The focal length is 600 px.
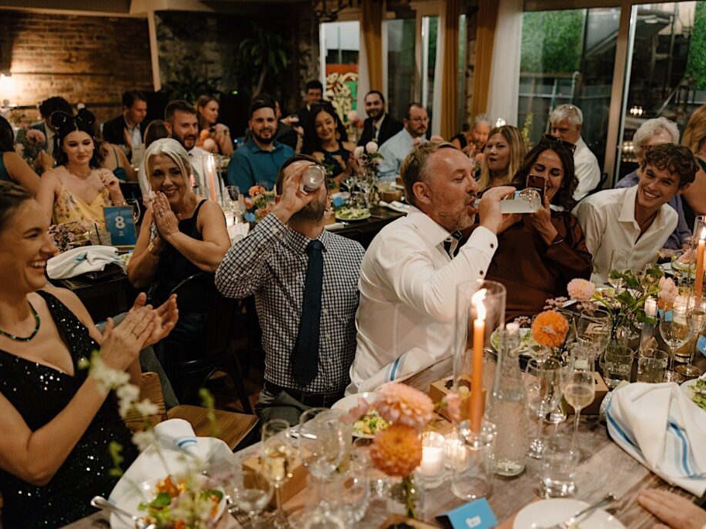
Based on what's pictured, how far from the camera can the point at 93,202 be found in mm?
3693

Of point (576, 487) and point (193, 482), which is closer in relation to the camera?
point (193, 482)

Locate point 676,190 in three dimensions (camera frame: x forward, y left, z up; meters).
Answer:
(2.78, -1.53, 0.35)

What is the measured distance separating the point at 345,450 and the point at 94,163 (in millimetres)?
3338

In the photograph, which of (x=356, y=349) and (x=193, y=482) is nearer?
(x=193, y=482)

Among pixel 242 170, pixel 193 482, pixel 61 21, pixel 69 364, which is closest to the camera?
pixel 193 482

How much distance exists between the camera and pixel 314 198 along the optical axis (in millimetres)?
2095

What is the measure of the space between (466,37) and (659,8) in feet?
7.22

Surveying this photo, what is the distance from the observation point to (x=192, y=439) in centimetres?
140

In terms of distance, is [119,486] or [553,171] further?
[553,171]

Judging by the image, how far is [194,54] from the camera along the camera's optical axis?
915 cm

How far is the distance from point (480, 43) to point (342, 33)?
285cm

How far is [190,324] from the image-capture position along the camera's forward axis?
8.56 ft

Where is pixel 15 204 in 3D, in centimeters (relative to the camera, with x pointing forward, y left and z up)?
(148, 82, 15)

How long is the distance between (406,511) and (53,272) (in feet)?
7.46

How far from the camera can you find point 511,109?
682cm

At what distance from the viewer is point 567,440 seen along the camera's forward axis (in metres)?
1.31

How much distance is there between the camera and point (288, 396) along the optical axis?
2029 millimetres

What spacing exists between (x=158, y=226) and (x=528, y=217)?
161 centimetres

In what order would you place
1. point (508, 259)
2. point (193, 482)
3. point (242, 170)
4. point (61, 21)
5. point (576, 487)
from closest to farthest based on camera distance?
point (193, 482)
point (576, 487)
point (508, 259)
point (242, 170)
point (61, 21)

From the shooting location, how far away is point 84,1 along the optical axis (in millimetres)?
8394

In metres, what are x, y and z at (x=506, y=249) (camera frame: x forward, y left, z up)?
(2.60, -0.67, 0.06)

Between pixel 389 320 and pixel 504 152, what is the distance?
2.22 meters
